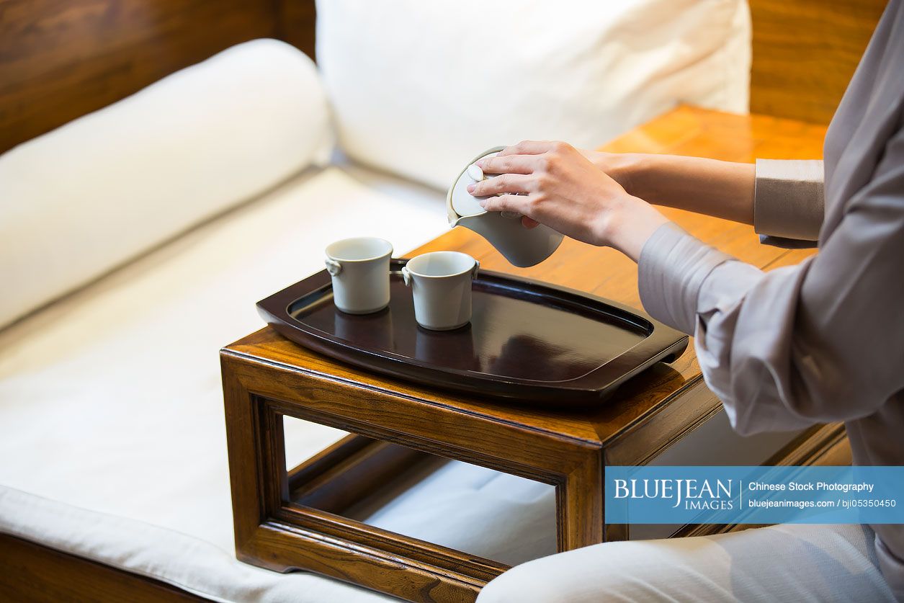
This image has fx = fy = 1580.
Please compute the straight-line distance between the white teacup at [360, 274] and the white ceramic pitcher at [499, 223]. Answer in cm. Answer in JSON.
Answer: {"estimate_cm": 14.1}
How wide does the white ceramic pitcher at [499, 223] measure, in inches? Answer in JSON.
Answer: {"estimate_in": 3.3}
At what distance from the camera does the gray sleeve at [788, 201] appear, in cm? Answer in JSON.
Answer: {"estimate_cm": 144.4}
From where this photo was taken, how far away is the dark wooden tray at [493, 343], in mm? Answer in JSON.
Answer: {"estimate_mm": 1380}
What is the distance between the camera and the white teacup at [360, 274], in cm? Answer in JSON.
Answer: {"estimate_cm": 142.3}
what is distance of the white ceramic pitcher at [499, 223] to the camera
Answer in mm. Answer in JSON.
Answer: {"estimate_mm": 1373}
